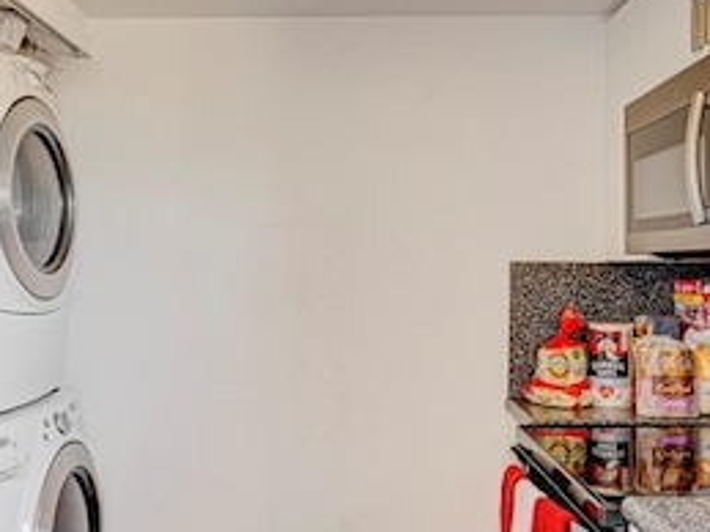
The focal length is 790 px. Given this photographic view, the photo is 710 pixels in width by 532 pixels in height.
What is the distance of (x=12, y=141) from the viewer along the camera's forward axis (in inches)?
75.6

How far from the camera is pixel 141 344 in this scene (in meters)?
2.54

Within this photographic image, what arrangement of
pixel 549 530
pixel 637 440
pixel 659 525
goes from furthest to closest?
pixel 637 440
pixel 549 530
pixel 659 525

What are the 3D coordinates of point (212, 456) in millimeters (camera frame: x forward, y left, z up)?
(2547, 468, -619)

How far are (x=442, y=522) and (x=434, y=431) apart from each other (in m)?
0.29

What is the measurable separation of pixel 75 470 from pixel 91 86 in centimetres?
120

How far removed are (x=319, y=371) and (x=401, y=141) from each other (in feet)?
2.60

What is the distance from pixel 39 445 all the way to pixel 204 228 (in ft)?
2.76

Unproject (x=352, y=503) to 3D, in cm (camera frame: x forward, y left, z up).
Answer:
(256, 1, -77)

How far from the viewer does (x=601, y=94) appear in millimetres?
2569

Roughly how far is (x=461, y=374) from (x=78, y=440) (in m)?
1.20

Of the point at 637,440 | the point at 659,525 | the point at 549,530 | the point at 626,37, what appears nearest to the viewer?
the point at 659,525

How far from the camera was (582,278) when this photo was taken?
2.57 meters

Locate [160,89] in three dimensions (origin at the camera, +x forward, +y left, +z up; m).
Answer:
(2.54, 0.64, 0.57)

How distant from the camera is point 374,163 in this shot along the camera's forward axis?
2564 mm

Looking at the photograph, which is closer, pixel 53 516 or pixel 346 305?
pixel 53 516

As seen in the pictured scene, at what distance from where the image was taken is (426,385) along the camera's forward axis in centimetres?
257

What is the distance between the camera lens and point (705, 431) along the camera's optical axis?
2.00 m

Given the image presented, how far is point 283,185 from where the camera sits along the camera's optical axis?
2.55 meters

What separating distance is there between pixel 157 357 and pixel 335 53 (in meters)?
1.14

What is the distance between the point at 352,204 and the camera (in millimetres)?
2560

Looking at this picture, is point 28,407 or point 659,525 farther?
point 28,407

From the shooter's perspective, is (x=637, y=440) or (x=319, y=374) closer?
(x=637, y=440)
